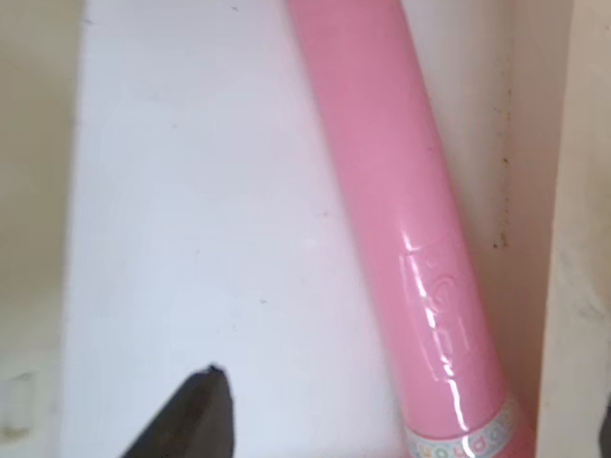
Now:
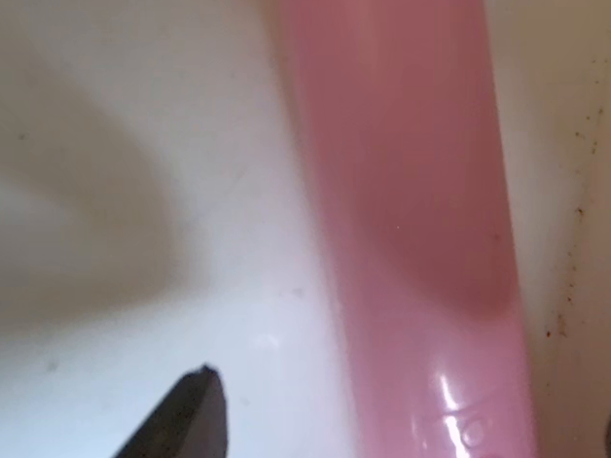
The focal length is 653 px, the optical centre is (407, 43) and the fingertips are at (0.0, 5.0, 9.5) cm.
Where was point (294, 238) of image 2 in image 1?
[322, 180]
